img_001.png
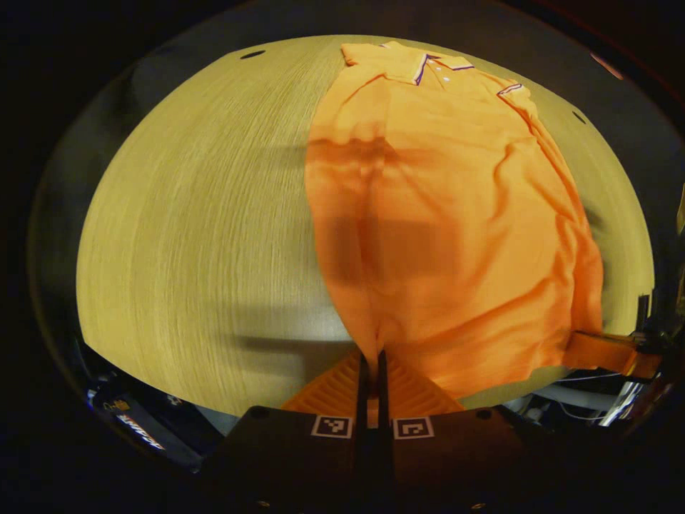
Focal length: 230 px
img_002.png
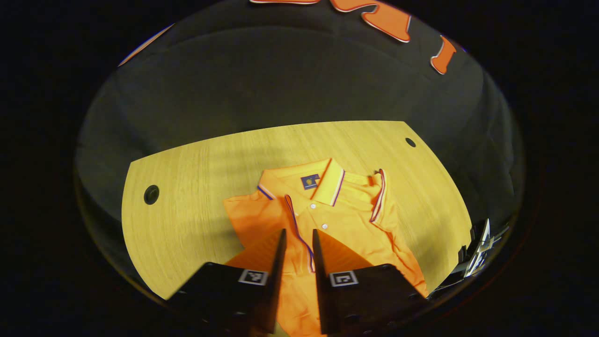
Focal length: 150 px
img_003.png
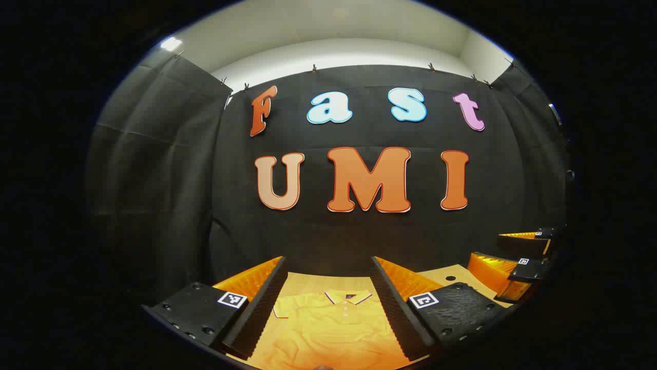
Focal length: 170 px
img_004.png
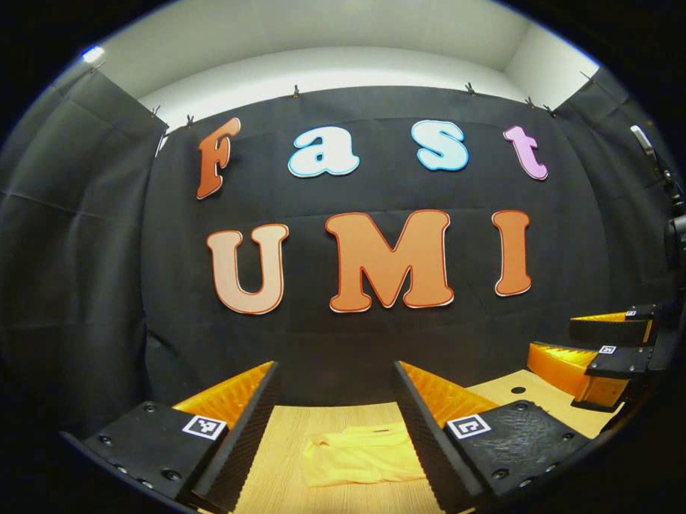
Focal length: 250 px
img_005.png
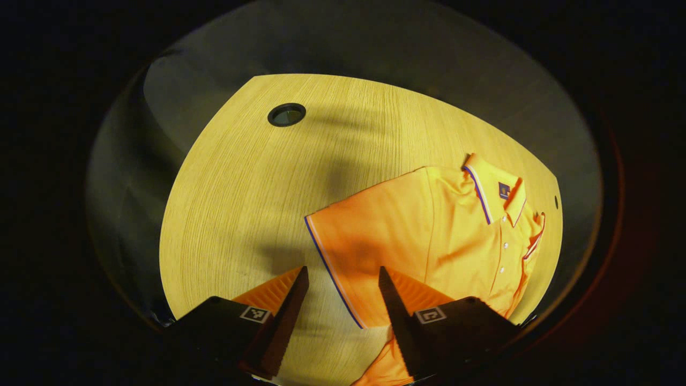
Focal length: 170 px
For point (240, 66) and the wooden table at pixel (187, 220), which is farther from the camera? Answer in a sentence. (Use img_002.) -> I think the wooden table at pixel (187, 220).
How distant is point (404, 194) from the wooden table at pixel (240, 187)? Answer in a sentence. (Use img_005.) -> The distance is about 0.211 metres.
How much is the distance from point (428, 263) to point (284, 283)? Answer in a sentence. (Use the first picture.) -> That's roughly 0.100 metres.
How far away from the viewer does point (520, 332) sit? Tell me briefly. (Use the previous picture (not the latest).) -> 0.619 metres or so.
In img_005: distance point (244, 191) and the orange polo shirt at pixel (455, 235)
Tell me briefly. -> Around 0.284 metres.
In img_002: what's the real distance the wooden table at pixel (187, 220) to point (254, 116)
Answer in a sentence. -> I'd say 0.348 metres.
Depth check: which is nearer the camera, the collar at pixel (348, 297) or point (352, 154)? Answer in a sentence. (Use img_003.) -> The collar at pixel (348, 297) sits closer.
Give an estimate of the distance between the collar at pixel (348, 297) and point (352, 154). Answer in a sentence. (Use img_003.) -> My estimate is 0.737 metres.
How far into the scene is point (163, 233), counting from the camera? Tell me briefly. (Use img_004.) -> 0.730 metres, roughly.
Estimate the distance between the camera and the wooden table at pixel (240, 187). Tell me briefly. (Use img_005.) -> Around 0.198 metres.
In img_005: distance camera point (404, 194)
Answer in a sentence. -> The depth is 0.199 metres.
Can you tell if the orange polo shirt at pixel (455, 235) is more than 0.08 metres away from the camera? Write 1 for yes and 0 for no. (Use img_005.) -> 1
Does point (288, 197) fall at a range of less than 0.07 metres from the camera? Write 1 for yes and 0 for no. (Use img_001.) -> 0
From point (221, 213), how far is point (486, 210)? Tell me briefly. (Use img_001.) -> Just about 0.216 metres.
